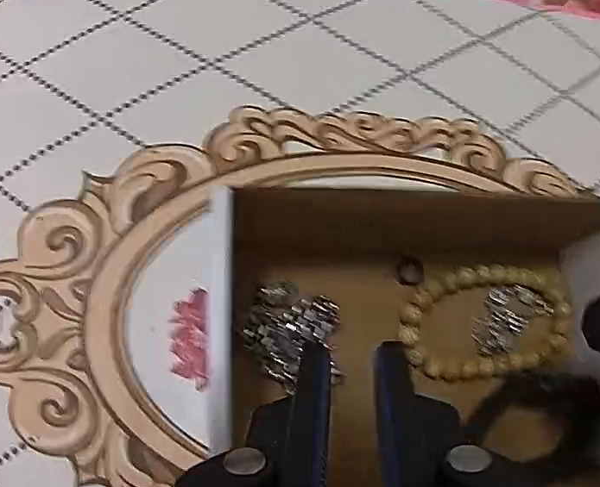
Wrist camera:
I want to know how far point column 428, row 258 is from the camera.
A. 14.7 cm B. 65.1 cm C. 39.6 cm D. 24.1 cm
D.
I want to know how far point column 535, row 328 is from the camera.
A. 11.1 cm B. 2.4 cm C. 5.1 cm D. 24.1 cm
D.
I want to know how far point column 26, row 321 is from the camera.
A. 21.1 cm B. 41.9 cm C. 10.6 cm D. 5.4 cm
A.
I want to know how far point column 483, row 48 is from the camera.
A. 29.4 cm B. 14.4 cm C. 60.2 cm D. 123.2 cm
A.
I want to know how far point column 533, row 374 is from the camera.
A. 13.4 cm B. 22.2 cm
B.
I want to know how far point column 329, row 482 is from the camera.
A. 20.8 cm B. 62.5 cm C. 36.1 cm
A.
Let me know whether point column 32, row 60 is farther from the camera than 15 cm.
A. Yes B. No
A.
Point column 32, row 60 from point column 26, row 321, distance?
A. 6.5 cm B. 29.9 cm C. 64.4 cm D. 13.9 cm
D.
